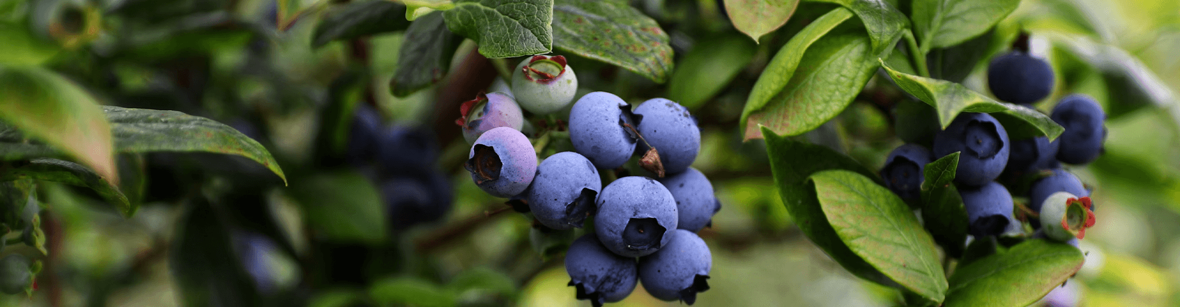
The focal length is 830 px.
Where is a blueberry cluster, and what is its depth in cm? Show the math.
Pixel: (1010, 170)
Edge pixels: (881, 172), (1100, 151)
Size in the image = √((1100 - 881)² + (172 - 151)²) = 220 px
Real size ≈ 4.7 cm
Distance from the camera = focal length × real size / size in the image = 830 × 4.7 / 220 = 17.7 cm
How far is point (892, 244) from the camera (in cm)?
16.1
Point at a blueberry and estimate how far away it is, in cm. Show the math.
Pixel: (635, 216)
Edge pixels: (598, 234), (674, 199)
Size in the image = √((674 - 598)² + (234 - 199)²) = 84 px
Real size ≈ 1.5 cm
Distance from the camera = focal length × real size / size in the image = 830 × 1.5 / 84 = 14.8 cm
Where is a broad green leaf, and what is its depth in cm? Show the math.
Pixel: (973, 102)
Edge pixels: (882, 66), (1063, 130)
Size in the image = √((1063 - 882)² + (130 - 66)²) = 192 px
Real size ≈ 3.4 cm
Distance from the camera = focal length × real size / size in the image = 830 × 3.4 / 192 = 14.7 cm
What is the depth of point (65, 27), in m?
0.240
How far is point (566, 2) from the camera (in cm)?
17.8
